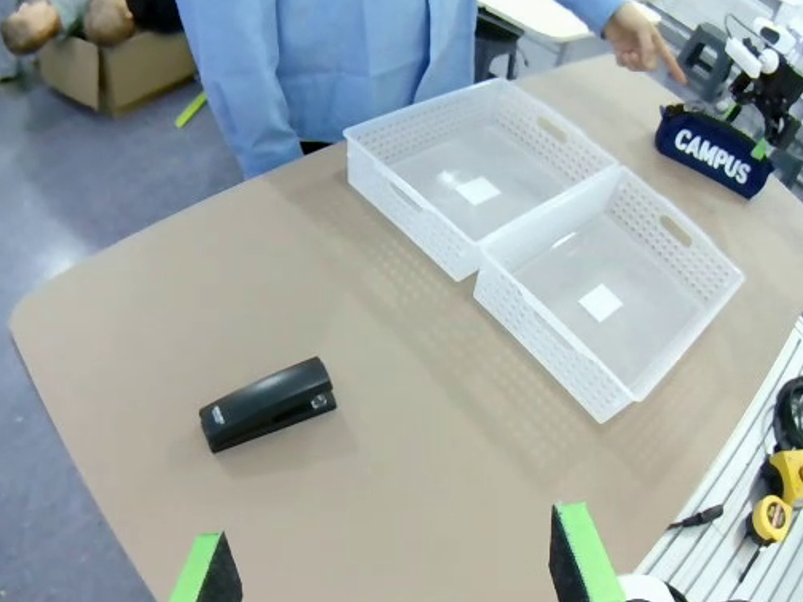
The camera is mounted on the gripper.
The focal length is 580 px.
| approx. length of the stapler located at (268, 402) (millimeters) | 114 |
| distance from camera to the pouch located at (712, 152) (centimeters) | 77.7 |
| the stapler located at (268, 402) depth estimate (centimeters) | 47.7 |
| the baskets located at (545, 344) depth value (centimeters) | 54.5 |
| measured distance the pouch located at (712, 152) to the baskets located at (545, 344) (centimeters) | 57.8 |
